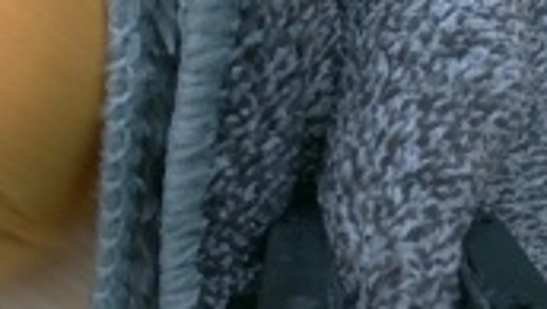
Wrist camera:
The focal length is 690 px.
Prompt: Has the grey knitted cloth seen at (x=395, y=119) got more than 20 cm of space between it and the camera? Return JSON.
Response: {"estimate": false}

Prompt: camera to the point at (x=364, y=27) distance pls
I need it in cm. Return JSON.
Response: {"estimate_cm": 9.6}

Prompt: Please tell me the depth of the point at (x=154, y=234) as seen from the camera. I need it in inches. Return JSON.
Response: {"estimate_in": 3.7}

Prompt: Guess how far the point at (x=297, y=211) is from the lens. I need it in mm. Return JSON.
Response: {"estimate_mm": 96}

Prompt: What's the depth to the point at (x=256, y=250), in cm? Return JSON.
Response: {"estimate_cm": 9.2}

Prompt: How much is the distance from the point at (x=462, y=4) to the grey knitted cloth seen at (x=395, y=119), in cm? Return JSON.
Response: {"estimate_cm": 1.9}

